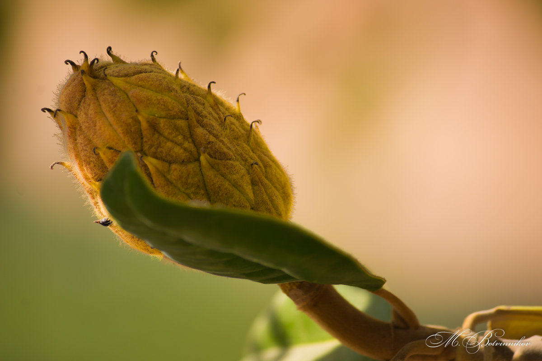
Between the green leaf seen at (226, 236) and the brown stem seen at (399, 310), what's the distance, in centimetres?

7.5 cm.

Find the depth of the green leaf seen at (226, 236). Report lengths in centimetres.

13.3 cm.

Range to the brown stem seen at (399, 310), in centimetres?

18.4 cm.

